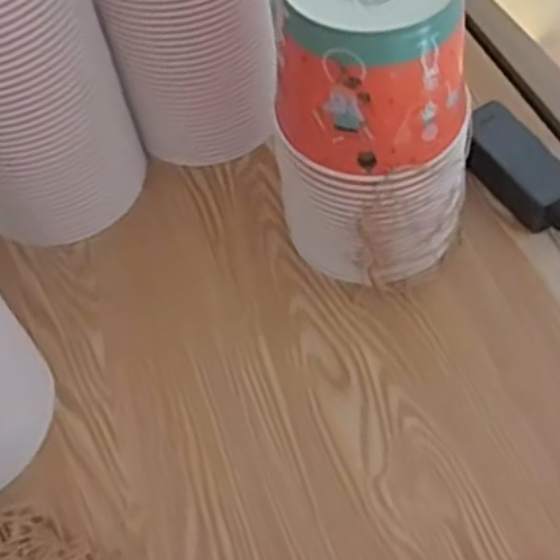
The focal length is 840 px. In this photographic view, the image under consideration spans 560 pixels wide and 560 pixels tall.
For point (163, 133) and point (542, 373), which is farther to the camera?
point (163, 133)

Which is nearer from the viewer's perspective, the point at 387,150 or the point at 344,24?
the point at 344,24

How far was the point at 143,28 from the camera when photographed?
29.11 inches

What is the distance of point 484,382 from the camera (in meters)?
0.716

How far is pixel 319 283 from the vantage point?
0.777m

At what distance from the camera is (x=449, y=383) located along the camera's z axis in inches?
28.12

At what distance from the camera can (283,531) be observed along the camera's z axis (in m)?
0.665

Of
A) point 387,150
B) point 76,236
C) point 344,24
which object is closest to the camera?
point 344,24

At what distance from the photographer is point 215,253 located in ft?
2.668

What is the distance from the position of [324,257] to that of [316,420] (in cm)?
15.2

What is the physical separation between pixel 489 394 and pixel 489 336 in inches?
2.25

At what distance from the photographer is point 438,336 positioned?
740 mm

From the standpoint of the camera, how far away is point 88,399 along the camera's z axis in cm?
74.1

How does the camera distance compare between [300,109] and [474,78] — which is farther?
[474,78]

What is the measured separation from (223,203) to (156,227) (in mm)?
69

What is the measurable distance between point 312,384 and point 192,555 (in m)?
0.167

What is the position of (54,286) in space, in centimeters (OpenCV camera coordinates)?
(-20.9, 0.5, 80.4)

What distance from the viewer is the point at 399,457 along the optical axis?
2.249 ft

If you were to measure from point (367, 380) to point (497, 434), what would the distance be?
0.117 m

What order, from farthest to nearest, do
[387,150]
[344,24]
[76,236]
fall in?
[76,236], [387,150], [344,24]

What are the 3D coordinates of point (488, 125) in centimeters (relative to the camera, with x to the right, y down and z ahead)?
(20.2, -15.0, 79.0)

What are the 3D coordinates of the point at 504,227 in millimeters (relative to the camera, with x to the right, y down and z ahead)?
(215, -50, 788)

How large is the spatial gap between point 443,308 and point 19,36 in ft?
1.375
